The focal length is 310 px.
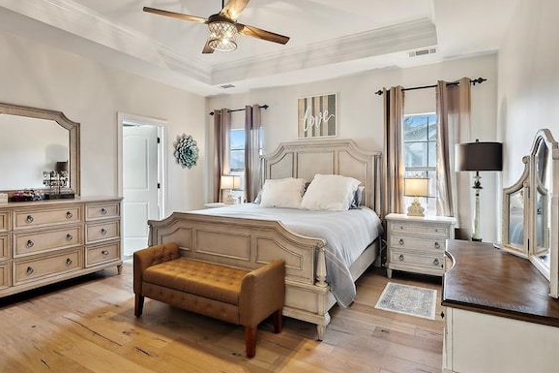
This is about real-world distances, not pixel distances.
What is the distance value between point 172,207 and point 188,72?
2171mm

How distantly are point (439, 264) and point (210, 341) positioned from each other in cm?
260

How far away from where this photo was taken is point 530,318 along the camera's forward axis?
1.15 meters

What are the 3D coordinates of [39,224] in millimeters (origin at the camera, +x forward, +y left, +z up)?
(3144, 2405, -376)

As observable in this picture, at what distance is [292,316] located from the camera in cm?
244

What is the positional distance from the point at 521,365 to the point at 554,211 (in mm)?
627

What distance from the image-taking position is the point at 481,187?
3.39 m

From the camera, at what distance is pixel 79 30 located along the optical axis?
10.5ft

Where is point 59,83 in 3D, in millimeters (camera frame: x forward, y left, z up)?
(3667, 2586, 1207)

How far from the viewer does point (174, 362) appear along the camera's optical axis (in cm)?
209

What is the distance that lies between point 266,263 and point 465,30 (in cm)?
289

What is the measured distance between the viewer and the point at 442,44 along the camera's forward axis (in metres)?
3.33

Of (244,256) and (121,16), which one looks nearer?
(244,256)

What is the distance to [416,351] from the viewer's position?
2228mm

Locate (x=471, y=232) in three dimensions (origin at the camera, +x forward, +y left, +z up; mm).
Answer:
(3730, -2299, -543)

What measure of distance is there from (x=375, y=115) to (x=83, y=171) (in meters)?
3.88

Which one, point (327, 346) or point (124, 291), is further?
point (124, 291)

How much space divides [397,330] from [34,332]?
2875mm

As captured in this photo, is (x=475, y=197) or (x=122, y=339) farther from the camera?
(x=475, y=197)

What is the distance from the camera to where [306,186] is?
4.38 metres

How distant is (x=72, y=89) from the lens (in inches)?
149

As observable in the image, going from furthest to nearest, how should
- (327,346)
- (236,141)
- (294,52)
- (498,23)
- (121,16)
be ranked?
(236,141)
(294,52)
(121,16)
(498,23)
(327,346)

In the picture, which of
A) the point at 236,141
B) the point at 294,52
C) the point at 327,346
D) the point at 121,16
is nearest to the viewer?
the point at 327,346
